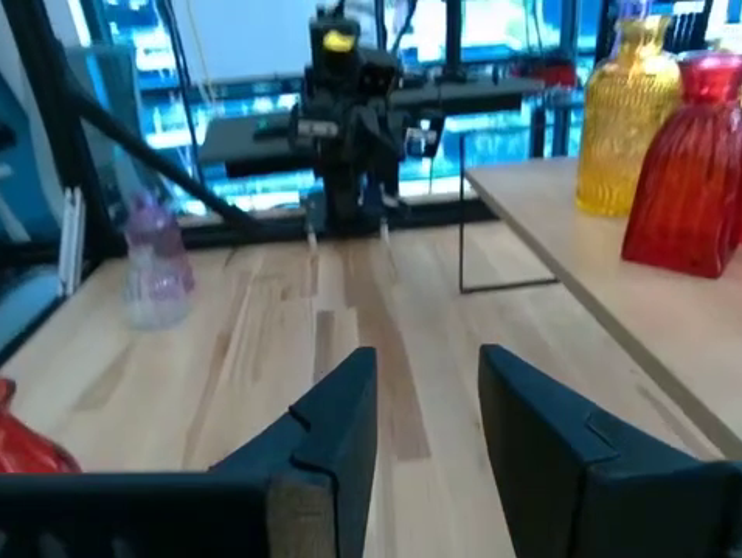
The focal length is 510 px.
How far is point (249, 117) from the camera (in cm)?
134.4
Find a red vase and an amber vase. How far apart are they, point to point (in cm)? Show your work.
Red vase: at (680, 235), depth: about 26.9 cm
Amber vase: at (632, 87), depth: about 33.1 cm
Gap in the image plane: about 10.3 cm
Depth gap = 33.1 - 26.9 = 6.2 cm
Straight-line distance = sqrt(gap in the image plane^2 + depth gap^2) = sqrt(10.3^2 + 6.2^2) = 12.0 cm
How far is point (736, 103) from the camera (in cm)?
25.0
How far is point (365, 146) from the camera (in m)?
0.538
